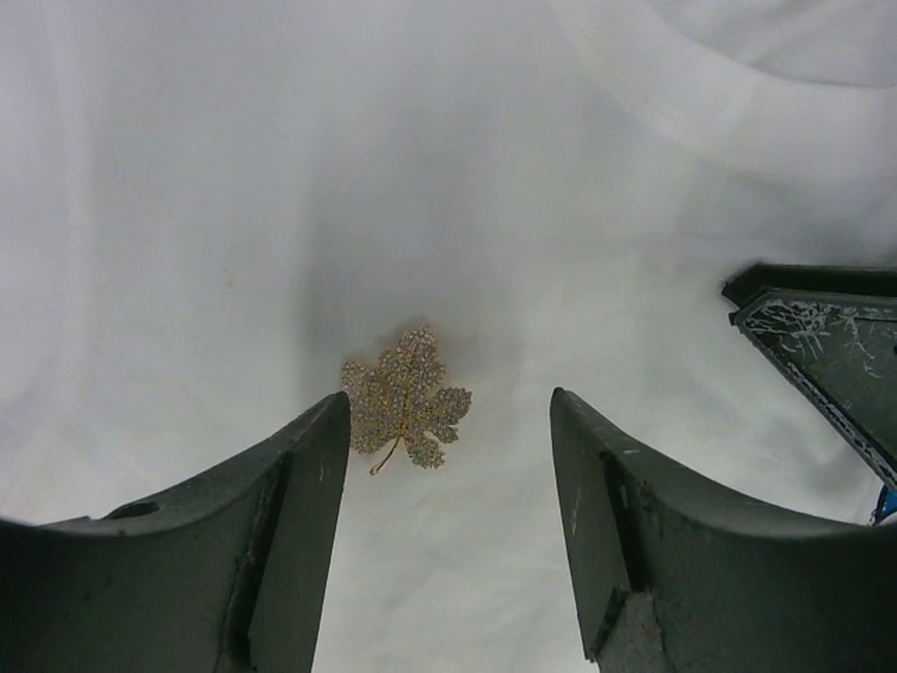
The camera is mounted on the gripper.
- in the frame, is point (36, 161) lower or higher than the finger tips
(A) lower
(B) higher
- (B) higher
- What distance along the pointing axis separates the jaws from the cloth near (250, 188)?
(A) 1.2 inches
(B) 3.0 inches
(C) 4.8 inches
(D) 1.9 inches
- (D) 1.9 inches
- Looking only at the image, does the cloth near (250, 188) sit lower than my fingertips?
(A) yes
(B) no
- (B) no
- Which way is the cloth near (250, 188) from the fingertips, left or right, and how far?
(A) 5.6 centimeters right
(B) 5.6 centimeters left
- (B) 5.6 centimeters left
